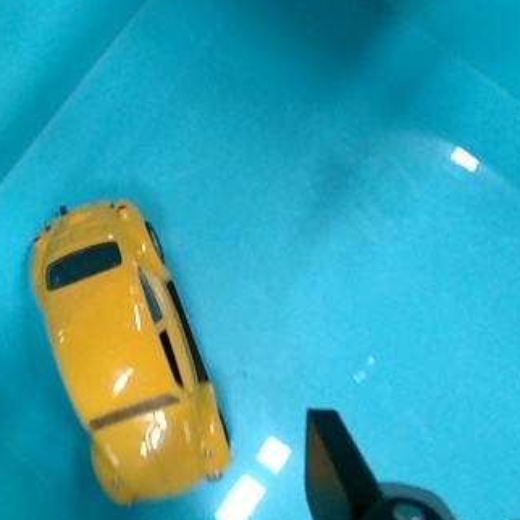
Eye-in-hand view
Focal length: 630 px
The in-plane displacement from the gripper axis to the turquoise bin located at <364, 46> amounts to 8 cm to the right and 11 cm up.
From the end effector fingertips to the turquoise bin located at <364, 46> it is 16 cm.
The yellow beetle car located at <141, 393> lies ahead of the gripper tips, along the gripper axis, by 4 cm.
